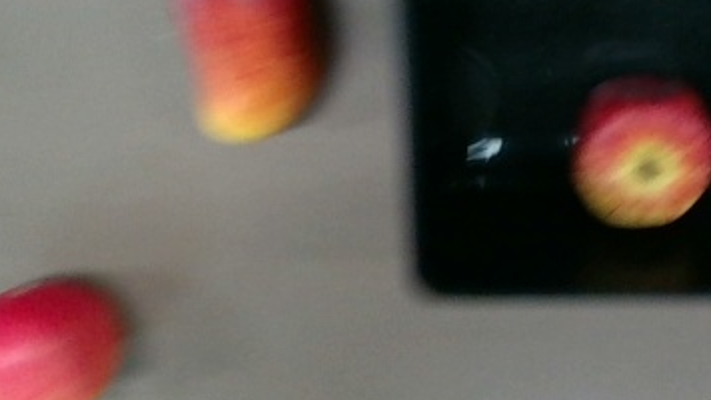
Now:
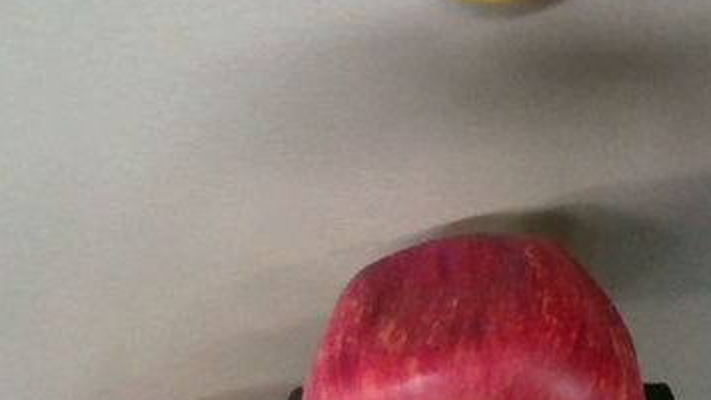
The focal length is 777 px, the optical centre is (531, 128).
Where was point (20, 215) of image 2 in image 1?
[28, 175]
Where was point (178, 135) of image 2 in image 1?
[108, 154]
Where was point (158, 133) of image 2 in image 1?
[99, 151]
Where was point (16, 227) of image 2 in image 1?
[25, 180]
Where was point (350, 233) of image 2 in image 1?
[179, 206]
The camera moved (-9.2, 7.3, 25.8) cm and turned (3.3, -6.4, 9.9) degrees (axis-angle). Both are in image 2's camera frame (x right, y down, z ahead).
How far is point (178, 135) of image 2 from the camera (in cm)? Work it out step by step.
In image 1: (108, 154)
Lens distortion: small
With the camera's turn undone = (108, 154) rotated by (-3.3, 6.4, -9.9) degrees = (226, 258)
Shift in y = 258 - 135 = 123 px
Pixels from centre = 258 - 128 = 130 px
Depth = (focal length * move down - pixels from centre * move ahead) / shift = (777 * 7.3 - 130 * 25.8) / 123 = (5672.1 - 3354) / 123 = 2318.1 / 123 = 18.8 cm
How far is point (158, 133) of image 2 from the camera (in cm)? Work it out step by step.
In image 1: (99, 151)
Lens distortion: small
With the camera's turn undone = (99, 151) rotated by (-3.3, 6.4, -9.9) degrees = (217, 257)
Shift in y = 257 - 133 = 124 px
Pixels from centre = 257 - 128 = 129 px
Depth = (focal length * move down - pixels from centre * move ahead) / shift = (777 * 7.3 - 129 * 25.8) / 124 = (5672.1 - 3328.2) / 124 = 2343.9 / 124 = 18.9 cm
